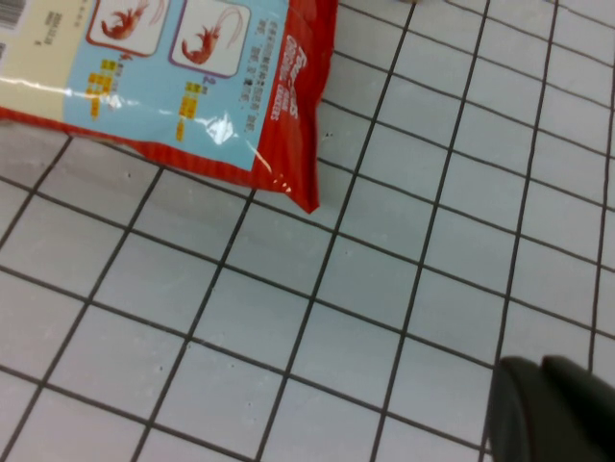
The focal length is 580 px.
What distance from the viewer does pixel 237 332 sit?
0.881 ft

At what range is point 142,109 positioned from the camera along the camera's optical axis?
254 mm

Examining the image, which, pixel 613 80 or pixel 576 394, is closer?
pixel 576 394

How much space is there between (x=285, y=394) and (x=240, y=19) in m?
0.17

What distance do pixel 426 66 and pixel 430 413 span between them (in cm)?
20.9

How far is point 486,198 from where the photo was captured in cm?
32.7

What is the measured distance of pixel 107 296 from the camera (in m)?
0.26

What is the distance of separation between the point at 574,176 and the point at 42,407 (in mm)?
304

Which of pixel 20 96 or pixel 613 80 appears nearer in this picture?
pixel 20 96

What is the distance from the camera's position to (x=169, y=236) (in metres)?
0.28

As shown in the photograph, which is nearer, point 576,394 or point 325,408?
point 576,394

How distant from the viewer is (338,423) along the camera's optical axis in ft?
0.85

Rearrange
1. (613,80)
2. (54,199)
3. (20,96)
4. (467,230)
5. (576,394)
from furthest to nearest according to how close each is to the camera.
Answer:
(613,80) > (467,230) > (54,199) > (20,96) > (576,394)

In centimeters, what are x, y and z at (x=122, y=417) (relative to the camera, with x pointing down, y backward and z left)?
(7.2, -24.5, 7.6)

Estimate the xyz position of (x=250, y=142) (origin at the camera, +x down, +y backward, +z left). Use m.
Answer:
(-0.044, -0.257, 0.024)

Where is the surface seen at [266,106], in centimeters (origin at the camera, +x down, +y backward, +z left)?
(-6.1, -25.8, 1.7)

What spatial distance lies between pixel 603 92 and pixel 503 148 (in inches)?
3.72

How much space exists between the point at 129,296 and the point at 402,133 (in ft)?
0.58

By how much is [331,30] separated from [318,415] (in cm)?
19.2

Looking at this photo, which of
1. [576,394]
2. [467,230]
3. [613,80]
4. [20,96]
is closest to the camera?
[576,394]

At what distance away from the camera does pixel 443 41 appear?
0.37 m

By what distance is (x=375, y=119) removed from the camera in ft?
1.10

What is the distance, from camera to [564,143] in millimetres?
355
